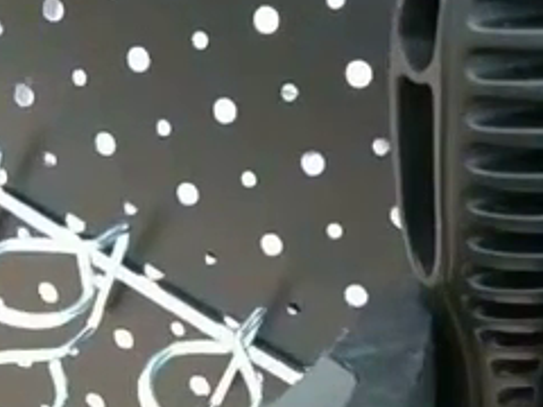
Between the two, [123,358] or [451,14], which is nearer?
[451,14]

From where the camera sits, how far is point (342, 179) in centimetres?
18.8

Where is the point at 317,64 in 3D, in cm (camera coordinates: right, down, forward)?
(1.2, -3.5, 18.2)

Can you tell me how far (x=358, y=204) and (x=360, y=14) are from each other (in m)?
0.05

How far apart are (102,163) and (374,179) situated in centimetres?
7.9

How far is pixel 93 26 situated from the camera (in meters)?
0.20

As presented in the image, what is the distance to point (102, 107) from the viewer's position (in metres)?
0.21

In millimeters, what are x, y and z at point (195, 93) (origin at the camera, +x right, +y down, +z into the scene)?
(-19, -29, 199)

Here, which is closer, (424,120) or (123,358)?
(424,120)

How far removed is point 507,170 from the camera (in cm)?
7.1

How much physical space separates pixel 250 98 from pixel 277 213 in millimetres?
31

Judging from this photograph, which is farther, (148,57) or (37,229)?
(37,229)

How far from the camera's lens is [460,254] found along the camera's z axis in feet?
0.26

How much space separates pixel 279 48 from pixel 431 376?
125 mm

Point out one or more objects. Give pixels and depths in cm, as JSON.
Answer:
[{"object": "black-handled screwdriver", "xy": [505, 182], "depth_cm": 7.1}]

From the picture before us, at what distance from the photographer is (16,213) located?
9.20 inches

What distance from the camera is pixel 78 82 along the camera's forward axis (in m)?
0.21

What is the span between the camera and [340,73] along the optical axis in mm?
180
